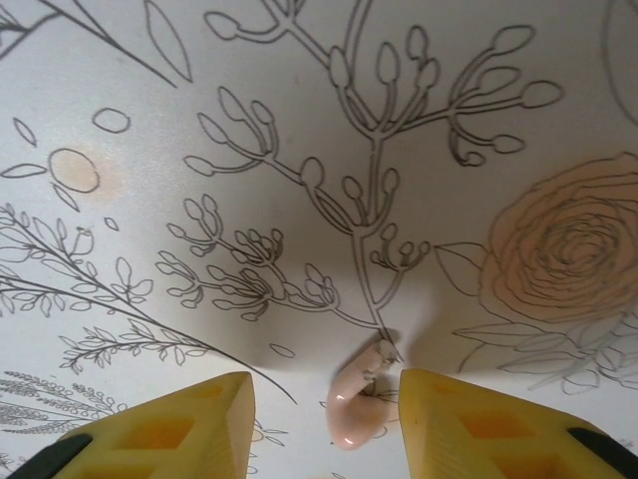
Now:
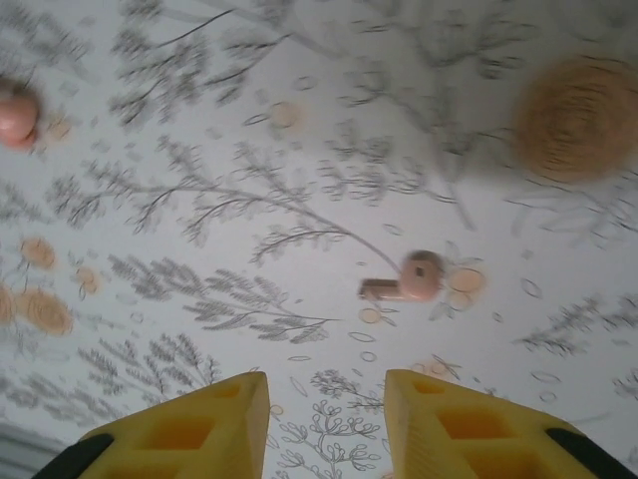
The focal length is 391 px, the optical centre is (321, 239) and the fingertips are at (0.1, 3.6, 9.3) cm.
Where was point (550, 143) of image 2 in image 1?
[537, 270]
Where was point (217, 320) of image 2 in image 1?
[24, 424]
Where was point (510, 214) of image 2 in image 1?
[462, 350]
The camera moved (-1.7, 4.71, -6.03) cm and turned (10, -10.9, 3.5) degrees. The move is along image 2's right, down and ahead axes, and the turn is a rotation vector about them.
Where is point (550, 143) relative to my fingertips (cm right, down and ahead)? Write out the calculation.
In image 1: (537, 270)
Lens distortion: small
With the camera's turn undone = (537, 270) rotated by (-10, 10.9, -3.5) degrees = (660, 332)
Shift in y = 332 − 143 = 189 px
Pixels from centre = 332 − 239 = 93 px
Depth = (focal length × move down − pixels from centre × move ahead) ÷ shift = (391 × 4.71 − 93 × (-6.03)) ÷ 189 = (1841.61 − (-560.79)) ÷ 189 = 2402.4 ÷ 189 = 12.7 cm
Right of the camera = (x − centre x) × depth ÷ focal length = (550 − 321) × 12.7 ÷ 391 = 7.4 cm
Down from the camera = (y − centre y) × depth ÷ focal length = (143 − 239) × 12.7 ÷ 391 = -3.1 cm
From the fingertips = (right, down, depth) − fingertips = (7.4, -3.1, 12.7) − (0.1, 3.6, 9.3) = (7.3, -6.7, 3.4) cm
Is that point where the fingertips would close? no
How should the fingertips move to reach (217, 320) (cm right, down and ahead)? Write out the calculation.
In image 1: (24, 424)
Lens distortion: small
With the camera's turn undone = (24, 424) rotated by (-10, 10.9, -3.5) degrees = (118, 503)
Shift in y = 503 − 320 = 183 px
Pixels from centre = 503 − 239 = 264 px
Depth = (focal length × move down − pixels from centre × move ahead) ÷ shift = (391 × 4.71 − 264 × (-6.03)) ÷ 183 = (1841.61 − (-1591.92)) ÷ 183 = 3433.53 ÷ 183 = 18.8 cm
Right of the camera = (x − centre x) × depth ÷ focal length = (217 − 321) × 18.8 ÷ 391 = -5.0 cm
Down from the camera = (y − centre y) × depth ÷ focal length = (320 − 239) × 18.8 ÷ 391 = 3.9 cm
From the fingertips = (right, down, depth) − fingertips = (-5.0, 3.9, 18.8) − (0.1, 3.6, 9.3) = (-5.1, 0.3, 9.5) cm
Is that point where the fingertips would close? no
